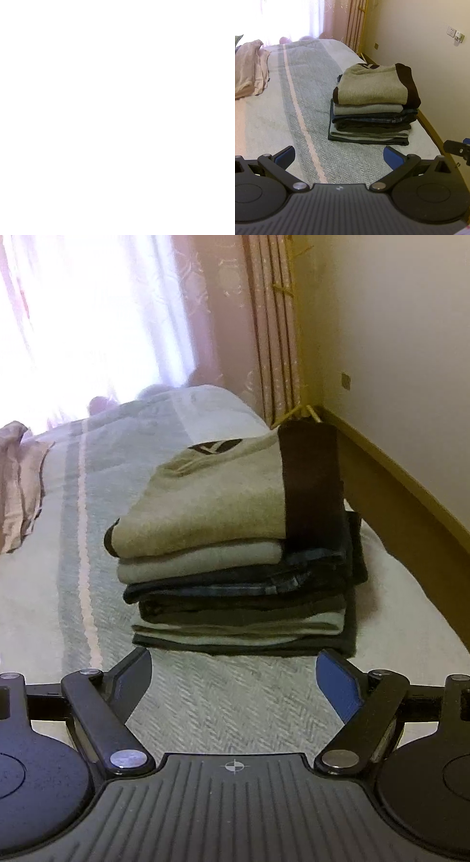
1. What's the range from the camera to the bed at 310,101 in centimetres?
59.6 cm or so.
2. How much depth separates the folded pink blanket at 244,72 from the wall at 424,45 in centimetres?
77.2 cm, approximately.
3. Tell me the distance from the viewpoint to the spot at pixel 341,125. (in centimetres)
Approximately 46.9 cm.
